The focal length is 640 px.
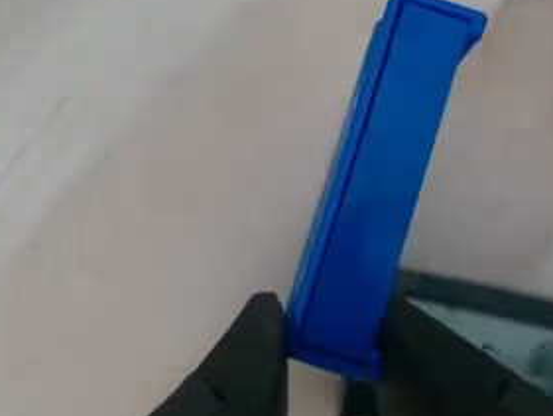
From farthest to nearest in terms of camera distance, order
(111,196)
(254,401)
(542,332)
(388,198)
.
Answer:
(111,196), (542,332), (388,198), (254,401)

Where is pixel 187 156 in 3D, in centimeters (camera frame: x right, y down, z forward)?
(-2.2, -1.3, 15.8)

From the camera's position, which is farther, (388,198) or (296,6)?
(296,6)

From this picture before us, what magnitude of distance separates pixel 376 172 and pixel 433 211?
5.7 cm

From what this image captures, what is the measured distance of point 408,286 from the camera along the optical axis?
0.14 meters

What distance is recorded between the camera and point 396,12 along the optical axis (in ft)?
0.34

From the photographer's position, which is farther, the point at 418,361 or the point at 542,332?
the point at 542,332

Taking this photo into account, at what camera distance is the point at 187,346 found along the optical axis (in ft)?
0.49

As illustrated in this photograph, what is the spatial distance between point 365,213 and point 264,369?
3.3cm

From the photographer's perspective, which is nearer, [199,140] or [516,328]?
[516,328]

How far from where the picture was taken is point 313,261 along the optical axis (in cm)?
9.9

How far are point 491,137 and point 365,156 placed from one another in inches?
2.66

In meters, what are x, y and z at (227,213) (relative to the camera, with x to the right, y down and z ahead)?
(-0.012, 0.001, 0.155)

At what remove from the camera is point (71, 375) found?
150mm

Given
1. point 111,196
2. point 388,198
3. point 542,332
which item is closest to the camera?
point 388,198

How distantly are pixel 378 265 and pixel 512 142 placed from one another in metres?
0.07

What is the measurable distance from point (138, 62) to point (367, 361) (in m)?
0.10

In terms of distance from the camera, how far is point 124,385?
0.488 ft

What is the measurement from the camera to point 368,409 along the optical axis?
13.7cm

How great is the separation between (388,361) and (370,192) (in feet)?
0.09

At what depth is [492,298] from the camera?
135 mm

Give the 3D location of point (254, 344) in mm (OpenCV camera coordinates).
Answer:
(-3, 18, 84)

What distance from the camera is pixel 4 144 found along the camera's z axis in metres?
0.16
